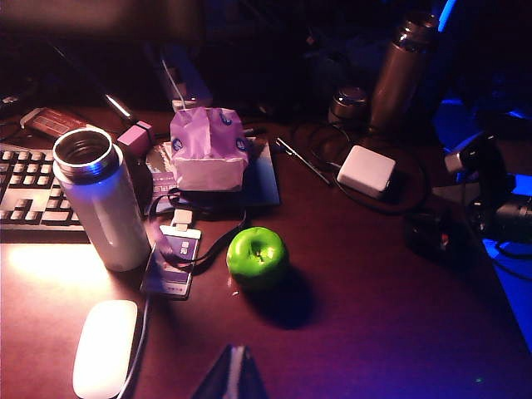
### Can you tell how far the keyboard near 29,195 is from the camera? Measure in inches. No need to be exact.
21 inches

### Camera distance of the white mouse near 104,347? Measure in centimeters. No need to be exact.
44 centimeters

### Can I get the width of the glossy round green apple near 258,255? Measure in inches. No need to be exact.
3 inches

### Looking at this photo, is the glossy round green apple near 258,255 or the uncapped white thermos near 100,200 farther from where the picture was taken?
the glossy round green apple

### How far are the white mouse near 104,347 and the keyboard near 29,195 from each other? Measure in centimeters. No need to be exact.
26 centimeters

